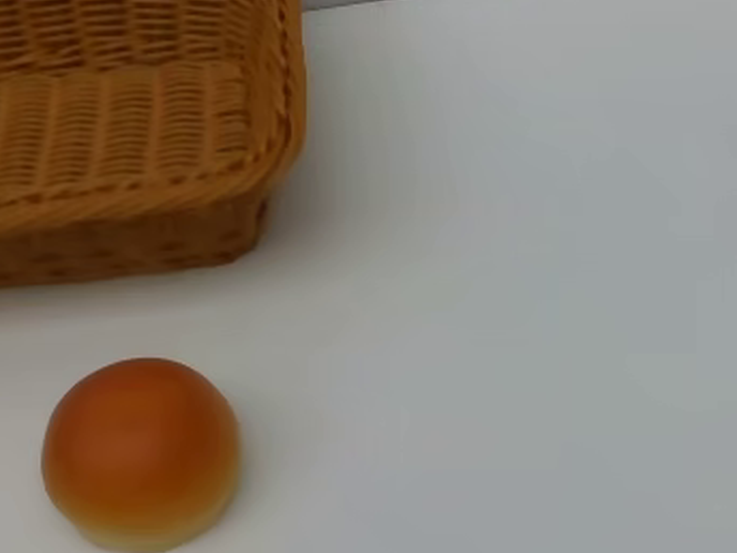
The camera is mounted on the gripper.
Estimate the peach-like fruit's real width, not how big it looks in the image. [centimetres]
6.5 cm
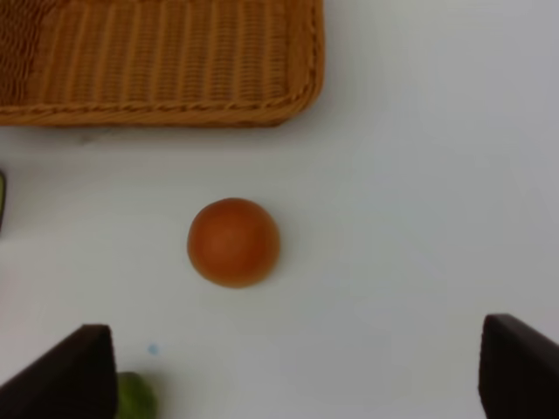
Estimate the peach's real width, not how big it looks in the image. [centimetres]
6.6 cm
